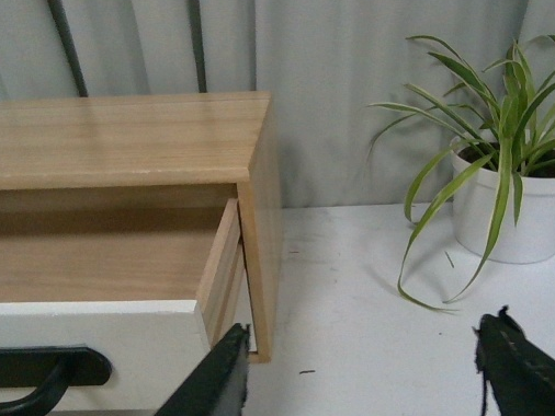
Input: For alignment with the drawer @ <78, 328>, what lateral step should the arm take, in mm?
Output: left 126mm
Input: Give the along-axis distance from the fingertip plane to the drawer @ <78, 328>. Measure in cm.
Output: about 9.1cm
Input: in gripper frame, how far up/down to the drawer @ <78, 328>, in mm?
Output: down 86mm
